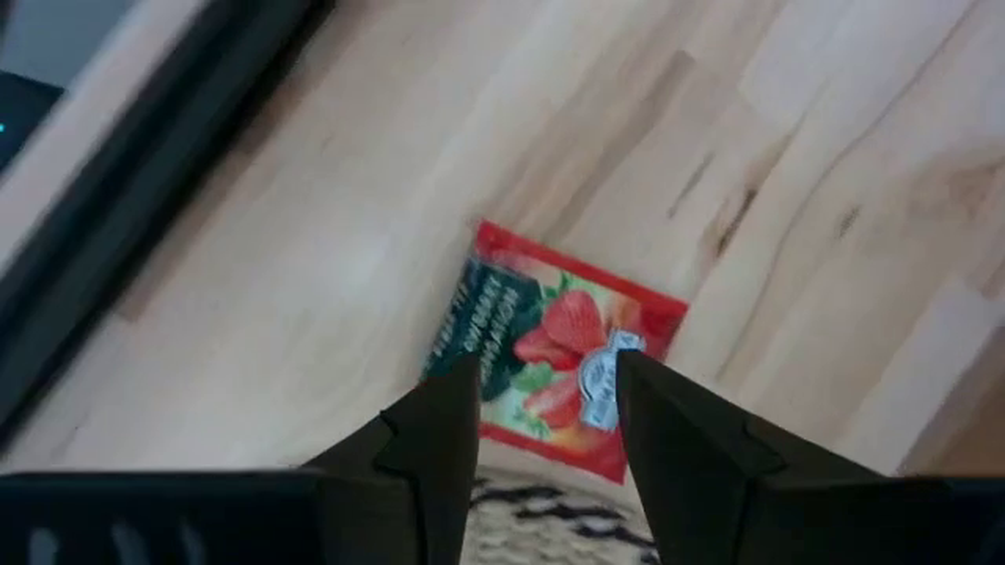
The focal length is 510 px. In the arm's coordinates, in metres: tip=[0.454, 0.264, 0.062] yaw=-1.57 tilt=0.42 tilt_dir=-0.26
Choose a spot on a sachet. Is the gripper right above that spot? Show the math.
Sachet: pixel (558, 336)
Going straight down, the gripper lands at: (519, 356)
Error right in the picture ≈ 0.012 m
Error up in the picture ≈ 0.006 m
Picture right, in the arm's axes = (cos(yaw), sin(yaw)) = (cos(-1.57), sin(-1.57)) = (0.001, -1.000)
Picture up, in the arm's axes = (-sin(yaw), cos(yaw)) = (1.000, 0.001)
Move = error right × picture right + error up × picture up = 0.012 × (0.001, -1.000) + 0.006 × (1.000, 0.001) = (0.006, -0.012) m
New position = tip + move = (0.454, 0.264) + (0.006, -0.012) = (0.460, 0.252) m
Length of the move = √(0.006² + (-0.012)²) = 0.013 m
Lined up (within 0.02 m)? 0.013 < 0.02, so yes
